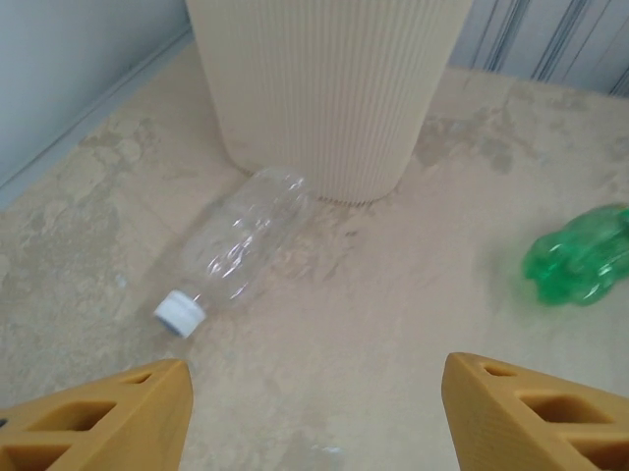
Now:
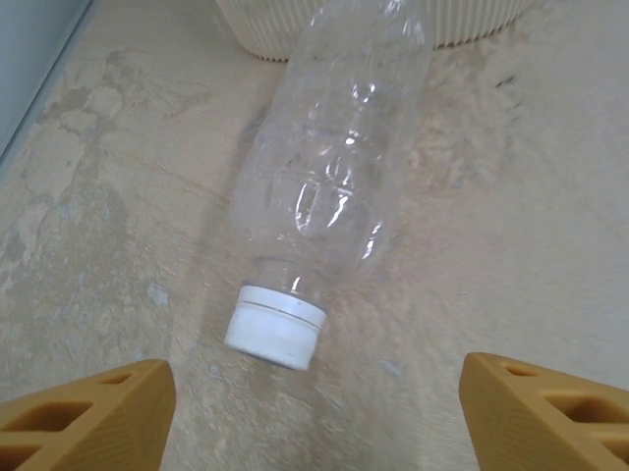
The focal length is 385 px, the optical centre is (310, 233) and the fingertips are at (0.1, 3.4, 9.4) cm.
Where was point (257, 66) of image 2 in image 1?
[230, 169]
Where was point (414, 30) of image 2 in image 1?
[302, 200]
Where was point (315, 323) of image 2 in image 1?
[199, 318]
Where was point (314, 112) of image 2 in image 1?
[237, 222]
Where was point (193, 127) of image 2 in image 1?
[178, 190]
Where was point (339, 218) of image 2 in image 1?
[230, 274]
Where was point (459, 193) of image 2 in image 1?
[300, 282]
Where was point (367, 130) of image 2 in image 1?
[256, 241]
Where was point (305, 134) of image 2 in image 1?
[229, 231]
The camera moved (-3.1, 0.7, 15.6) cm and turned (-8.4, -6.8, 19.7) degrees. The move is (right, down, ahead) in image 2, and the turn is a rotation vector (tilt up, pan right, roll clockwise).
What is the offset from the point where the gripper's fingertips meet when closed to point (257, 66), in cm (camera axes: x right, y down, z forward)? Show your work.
Same point in image 1: (230, 169)
Lens distortion: small
Without the rotation = (230, 169) rotated by (8.4, 6.8, -19.7) degrees = (248, 136)
Shift in y = 136 - 66 = 70 px
Pixels from centre = 136 - 233 = -97 px
Depth = (focal length * move down - pixels from centre * move ahead) / shift = (385 * 0.7 - (-97) * 15.6) / 70 = (269.5 - (-1513.2)) / 70 = 1782.7 / 70 = 25.5 cm
Right of the camera = (x - centre x) * depth / focal length = (257 - 310) * 25.5 / 385 = -3.5 cm
Down from the camera = (y - centre y) * depth / focal length = (66 - 233) * 25.5 / 385 = -11.1 cm
From the fingertips = (right, down, depth) - fingertips = (-3.5, -11.1, 25.5) - (0.1, 3.4, 9.4) = (-3.6, -14.5, 16.1) cm
Would the fingertips close on that exact spot? no
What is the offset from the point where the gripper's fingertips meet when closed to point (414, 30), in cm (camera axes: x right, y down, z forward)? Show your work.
Same point in image 1: (302, 200)
Lens distortion: small
Without the rotation = (302, 200) rotated by (8.4, 6.8, -19.7) degrees = (327, 140)
Shift in y = 140 - 30 = 110 px
Pixels from centre = 140 - 233 = -93 px
Depth = (focal length * move down - pixels from centre * move ahead) / shift = (385 * 0.7 - (-93) * 15.6) / 110 = (269.5 - (-1450.8)) / 110 = 1720.3 / 110 = 15.6 cm
Right of the camera = (x - centre x) * depth / focal length = (414 - 310) * 15.6 / 385 = 4.2 cm
Down from the camera = (y - centre y) * depth / focal length = (30 - 233) * 15.6 / 385 = -8.2 cm
From the fingertips = (right, down, depth) - fingertips = (4.2, -8.2, 15.6) - (0.1, 3.4, 9.4) = (4.1, -11.6, 6.2) cm
Would the fingertips close on that exact spot? no
